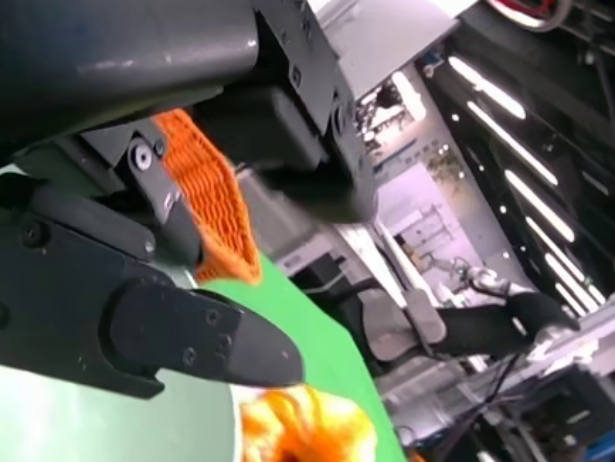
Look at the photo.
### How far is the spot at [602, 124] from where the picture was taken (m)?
~4.98 metres

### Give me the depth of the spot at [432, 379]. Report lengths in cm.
~278 centimetres

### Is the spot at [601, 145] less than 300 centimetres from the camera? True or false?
False

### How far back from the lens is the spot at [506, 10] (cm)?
~516 centimetres

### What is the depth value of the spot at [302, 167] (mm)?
~134 millimetres

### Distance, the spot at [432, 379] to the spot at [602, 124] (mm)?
~3378 millimetres

